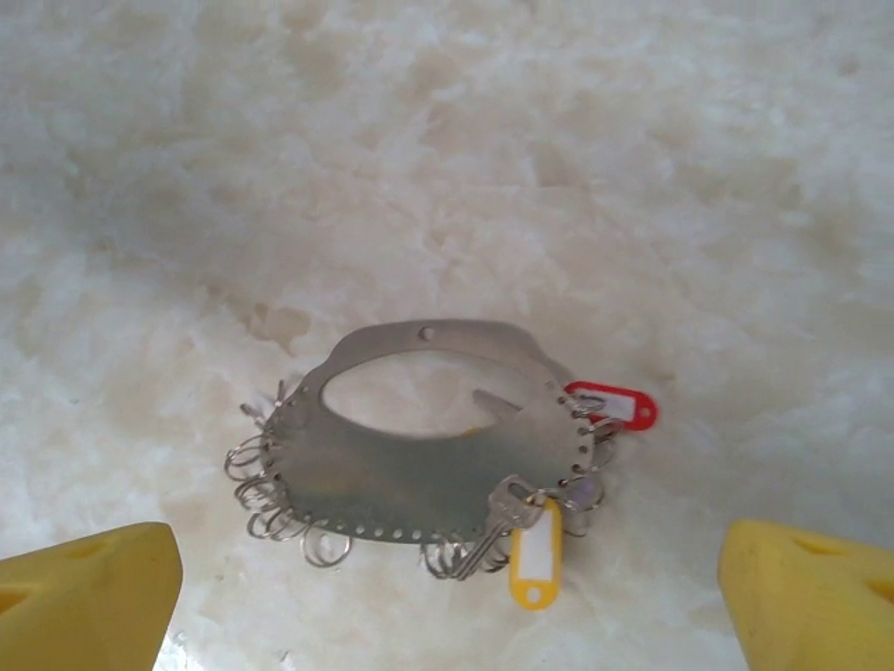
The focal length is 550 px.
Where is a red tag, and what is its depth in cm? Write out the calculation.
Location: (615, 408)
Opposite edges: (568, 391), (656, 417)
Apparent size = sqrt((656 - 568)^2 + (417 - 391)^2) = 92 px
True size ≈ 4.6 cm
Depth = focal length * true size / apparent size = 550 * 4.6 / 92 = 27.5 cm
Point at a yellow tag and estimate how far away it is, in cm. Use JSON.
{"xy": [534, 562], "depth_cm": 23.5}
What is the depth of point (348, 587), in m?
0.264
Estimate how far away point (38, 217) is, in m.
0.383
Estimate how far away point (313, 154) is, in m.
0.379
